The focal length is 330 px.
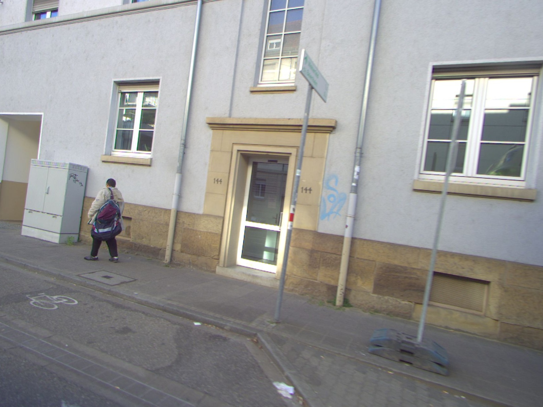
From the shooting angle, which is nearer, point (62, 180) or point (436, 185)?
point (436, 185)

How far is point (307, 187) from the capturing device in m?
5.95

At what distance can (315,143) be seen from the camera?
595 cm

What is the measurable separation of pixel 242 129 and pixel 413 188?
10.5 feet

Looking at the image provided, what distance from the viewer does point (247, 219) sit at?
22.8 feet

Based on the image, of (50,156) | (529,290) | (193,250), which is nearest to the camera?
(529,290)

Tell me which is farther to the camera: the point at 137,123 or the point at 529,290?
the point at 137,123

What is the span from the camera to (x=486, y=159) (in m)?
5.23

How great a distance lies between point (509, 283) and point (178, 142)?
622 centimetres

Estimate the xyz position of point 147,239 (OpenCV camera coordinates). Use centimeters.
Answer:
(-271, 76, 717)

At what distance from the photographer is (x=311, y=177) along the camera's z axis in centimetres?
595

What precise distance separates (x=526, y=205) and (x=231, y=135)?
4.85 meters

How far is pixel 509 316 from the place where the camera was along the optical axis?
4.80 m

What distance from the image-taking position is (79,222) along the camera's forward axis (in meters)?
7.89

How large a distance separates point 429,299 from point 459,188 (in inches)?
67.2

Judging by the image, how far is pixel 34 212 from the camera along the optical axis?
7840mm

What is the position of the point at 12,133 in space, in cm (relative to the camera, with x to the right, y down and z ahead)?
(-817, -214, 1022)

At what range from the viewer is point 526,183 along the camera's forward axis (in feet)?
16.6

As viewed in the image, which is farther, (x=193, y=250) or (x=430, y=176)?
(x=193, y=250)

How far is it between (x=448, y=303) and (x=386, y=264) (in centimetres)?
106

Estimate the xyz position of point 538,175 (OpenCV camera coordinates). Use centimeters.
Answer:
(367, -37, 484)

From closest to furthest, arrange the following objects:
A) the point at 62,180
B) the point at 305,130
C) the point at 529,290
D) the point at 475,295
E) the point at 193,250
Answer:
the point at 305,130, the point at 529,290, the point at 475,295, the point at 193,250, the point at 62,180

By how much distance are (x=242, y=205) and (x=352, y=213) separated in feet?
7.57
